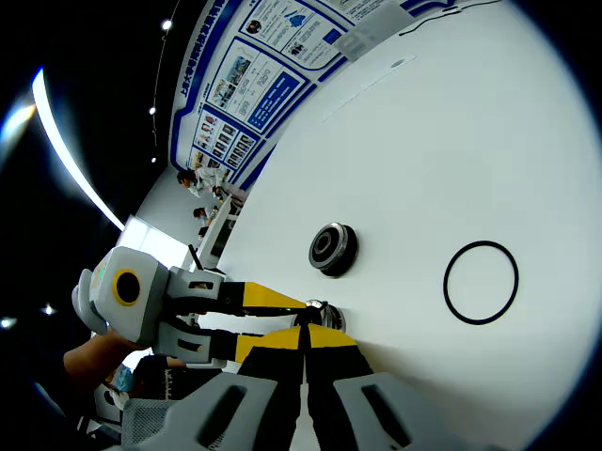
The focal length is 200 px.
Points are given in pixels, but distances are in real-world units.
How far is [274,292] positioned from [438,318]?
108mm

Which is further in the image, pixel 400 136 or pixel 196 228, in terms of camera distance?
pixel 196 228

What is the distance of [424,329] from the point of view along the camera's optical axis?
0.272 feet

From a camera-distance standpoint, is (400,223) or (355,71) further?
(355,71)

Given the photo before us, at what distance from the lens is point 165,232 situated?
3411mm

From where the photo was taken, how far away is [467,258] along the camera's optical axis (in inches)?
3.14

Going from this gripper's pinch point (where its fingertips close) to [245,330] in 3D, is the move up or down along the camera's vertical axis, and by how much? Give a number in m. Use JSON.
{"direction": "down", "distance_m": 0.074}

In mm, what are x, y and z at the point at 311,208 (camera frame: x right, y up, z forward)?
(9, 33, 261)

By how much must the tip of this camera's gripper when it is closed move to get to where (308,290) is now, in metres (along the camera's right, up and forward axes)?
(-0.001, 0.007, 0.058)

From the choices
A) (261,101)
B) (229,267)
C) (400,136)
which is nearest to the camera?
(400,136)

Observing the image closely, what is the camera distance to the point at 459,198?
0.097m

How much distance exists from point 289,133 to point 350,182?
0.700 meters

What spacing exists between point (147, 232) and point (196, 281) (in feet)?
14.439

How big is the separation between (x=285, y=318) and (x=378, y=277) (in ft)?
0.357

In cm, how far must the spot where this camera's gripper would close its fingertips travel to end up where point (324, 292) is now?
4.1

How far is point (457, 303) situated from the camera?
7.4 centimetres

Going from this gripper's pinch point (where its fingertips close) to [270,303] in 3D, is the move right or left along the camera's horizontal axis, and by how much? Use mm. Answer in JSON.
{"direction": "left", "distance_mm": 28}

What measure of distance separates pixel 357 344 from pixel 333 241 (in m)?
0.080

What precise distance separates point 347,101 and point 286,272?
1.323 ft

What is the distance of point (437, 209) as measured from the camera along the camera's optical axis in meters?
0.110

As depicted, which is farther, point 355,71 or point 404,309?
point 355,71

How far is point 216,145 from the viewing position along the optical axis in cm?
290.8

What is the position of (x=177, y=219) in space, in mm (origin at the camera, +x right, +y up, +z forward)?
(-2706, 286, 3600)

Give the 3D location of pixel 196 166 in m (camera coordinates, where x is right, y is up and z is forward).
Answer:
(-2.250, 1.369, 3.521)

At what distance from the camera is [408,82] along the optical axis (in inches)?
8.21

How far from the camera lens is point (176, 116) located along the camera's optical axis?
2384 mm

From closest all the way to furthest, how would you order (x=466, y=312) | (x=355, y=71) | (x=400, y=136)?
1. (x=466, y=312)
2. (x=400, y=136)
3. (x=355, y=71)
